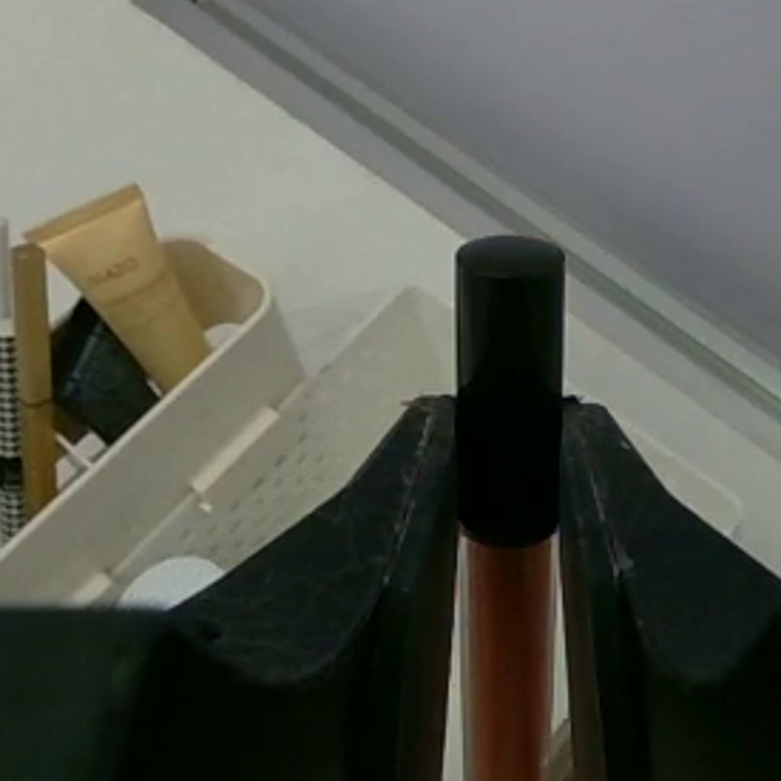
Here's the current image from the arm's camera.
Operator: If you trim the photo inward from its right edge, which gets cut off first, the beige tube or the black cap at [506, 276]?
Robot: the black cap
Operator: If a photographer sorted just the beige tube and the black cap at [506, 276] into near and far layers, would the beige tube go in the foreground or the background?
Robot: the background
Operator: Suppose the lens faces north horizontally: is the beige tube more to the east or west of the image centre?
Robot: west
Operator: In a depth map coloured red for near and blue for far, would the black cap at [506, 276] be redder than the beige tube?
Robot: yes
